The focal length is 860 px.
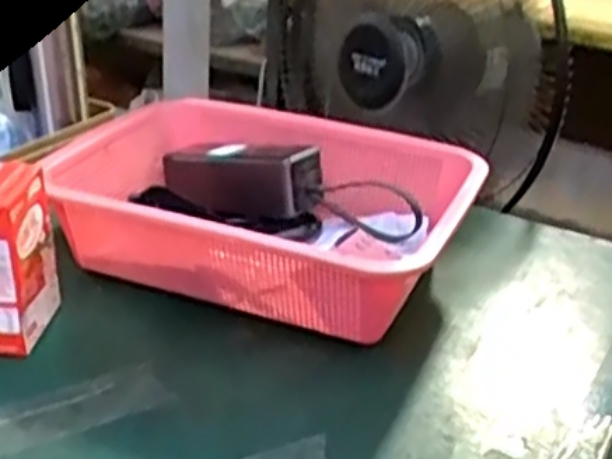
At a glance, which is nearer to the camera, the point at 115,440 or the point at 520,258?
the point at 115,440

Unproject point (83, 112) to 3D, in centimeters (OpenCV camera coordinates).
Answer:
(-19.9, -10.4, 77.1)

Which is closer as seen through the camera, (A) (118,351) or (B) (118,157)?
(A) (118,351)

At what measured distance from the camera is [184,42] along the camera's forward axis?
0.738 meters

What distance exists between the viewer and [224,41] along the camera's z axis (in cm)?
187.6

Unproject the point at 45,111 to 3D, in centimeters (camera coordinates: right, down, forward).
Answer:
(-22.8, -10.4, 75.7)

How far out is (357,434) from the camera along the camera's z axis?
0.496 meters

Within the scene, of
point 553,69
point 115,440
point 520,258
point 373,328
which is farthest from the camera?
point 553,69

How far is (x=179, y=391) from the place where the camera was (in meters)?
0.522

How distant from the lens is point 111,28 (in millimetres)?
2021

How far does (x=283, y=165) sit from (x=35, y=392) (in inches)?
9.43

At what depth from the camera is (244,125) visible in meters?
0.728

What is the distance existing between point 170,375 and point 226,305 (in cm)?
7.5

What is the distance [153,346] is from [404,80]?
0.398 m

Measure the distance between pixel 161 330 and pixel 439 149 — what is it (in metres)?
0.250

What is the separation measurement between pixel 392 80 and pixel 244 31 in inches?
41.62

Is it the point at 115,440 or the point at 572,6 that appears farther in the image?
the point at 572,6

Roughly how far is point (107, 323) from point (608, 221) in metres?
1.755

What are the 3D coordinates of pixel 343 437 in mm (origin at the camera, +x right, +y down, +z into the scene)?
(22, 119, 494)

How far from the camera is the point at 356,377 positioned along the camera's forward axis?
546mm

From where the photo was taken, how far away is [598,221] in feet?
6.985

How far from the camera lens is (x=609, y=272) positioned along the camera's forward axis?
665 millimetres

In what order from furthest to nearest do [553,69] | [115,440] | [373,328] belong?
[553,69] → [373,328] → [115,440]
